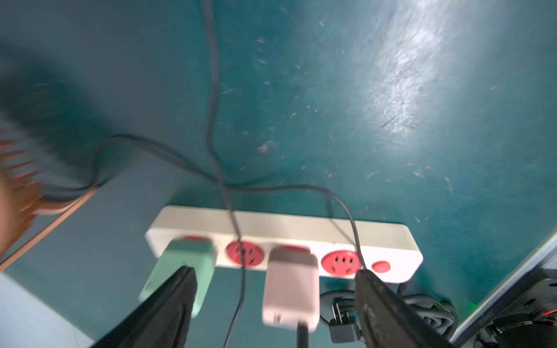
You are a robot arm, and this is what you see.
Query: How much more must the gripper move forward for its fingers to be level with the pink plug at pixel <290, 289>?
[1] 32 mm
[2] 18 mm
[3] 102 mm
[4] 57 mm
Result: 1
Query: hmm, the cream power strip... left of my hand or right?
[1] left
[2] right
Result: 2
Query: what correction lines the end effector up with the pink plug at pixel <290, 289>? horizontal and vertical
[1] right by 12 mm and down by 57 mm
[2] right by 12 mm and up by 57 mm
Result: 1
Query: how far till the fingertips are even with the green plug at pixel <186, 258>
[1] 72 mm
[2] 49 mm
[3] 156 mm
[4] 106 mm
Result: 2
Query: For the next grasp on the green plug at pixel <186, 258>, shift left or shift right?
[1] left
[2] right
Result: 1
